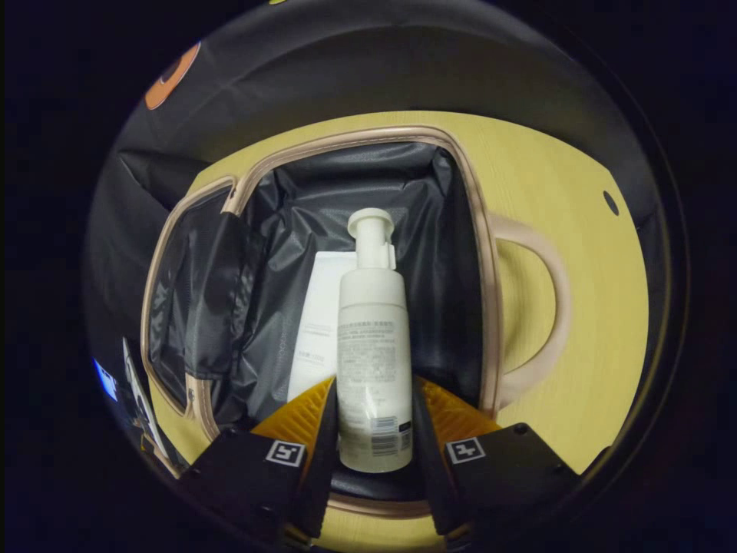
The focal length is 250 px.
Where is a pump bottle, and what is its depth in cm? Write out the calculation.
Position in the image: (373, 346)
Edges: (337, 341), (409, 340)
Apparent size = √((409 − 337)² + (341 − 340)²) = 72 px
True size ≈ 4.0 cm
Depth = focal length × true size / apparent size = 250 × 4.0 / 72 = 13.9 cm
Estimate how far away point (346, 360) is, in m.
0.130
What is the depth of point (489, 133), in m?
0.290
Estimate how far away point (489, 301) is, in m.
0.152
